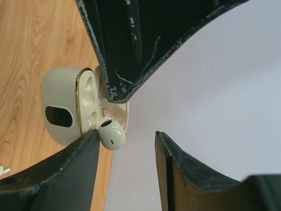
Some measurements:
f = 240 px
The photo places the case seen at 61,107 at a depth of 13.6 centimeters.
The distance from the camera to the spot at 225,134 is 57.1 centimeters.
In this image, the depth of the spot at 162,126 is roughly 64.5 centimeters.
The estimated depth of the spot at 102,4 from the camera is 11.6 centimeters.
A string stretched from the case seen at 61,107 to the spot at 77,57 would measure 42.4 centimeters.
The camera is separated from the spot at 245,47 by 58.6 centimeters.
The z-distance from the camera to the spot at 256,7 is 59.0 centimeters.
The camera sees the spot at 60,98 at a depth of 13.5 centimeters.
